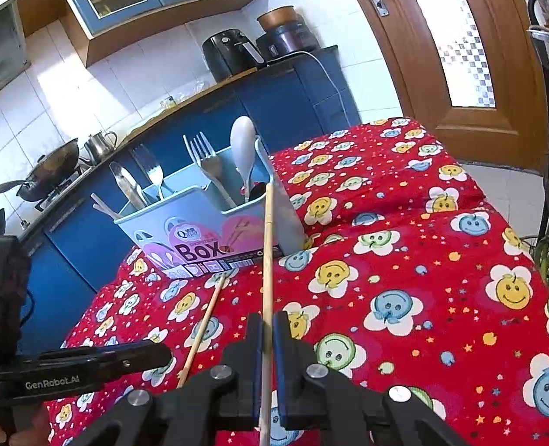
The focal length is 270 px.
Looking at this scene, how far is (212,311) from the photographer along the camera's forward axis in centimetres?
24.1

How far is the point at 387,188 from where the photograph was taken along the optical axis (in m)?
0.28

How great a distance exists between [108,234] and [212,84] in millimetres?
1065

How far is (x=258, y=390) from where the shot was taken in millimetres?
68

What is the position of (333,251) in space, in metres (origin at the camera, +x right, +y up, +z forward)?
(0.052, -0.024, 0.231)

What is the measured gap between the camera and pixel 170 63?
122.8cm

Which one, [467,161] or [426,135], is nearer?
[426,135]

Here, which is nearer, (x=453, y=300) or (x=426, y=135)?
(x=453, y=300)

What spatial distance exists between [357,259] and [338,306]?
0.05 meters

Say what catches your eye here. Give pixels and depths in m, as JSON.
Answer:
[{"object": "red flowered tablecloth", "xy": [416, 280], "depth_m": 0.168}, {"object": "white rice paddle", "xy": [243, 145], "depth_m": 0.241}, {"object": "blue utensil box", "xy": [202, 228], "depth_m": 0.253}]

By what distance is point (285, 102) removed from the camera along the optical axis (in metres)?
1.14

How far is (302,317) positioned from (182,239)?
15.0cm

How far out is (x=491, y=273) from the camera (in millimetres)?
139

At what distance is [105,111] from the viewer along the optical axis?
1.06 meters

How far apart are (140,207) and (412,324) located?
320 millimetres

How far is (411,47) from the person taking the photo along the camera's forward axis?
1017mm

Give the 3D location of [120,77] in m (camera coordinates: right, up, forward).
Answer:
(-0.779, 0.785, 1.073)

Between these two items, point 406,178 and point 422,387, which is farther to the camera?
point 406,178
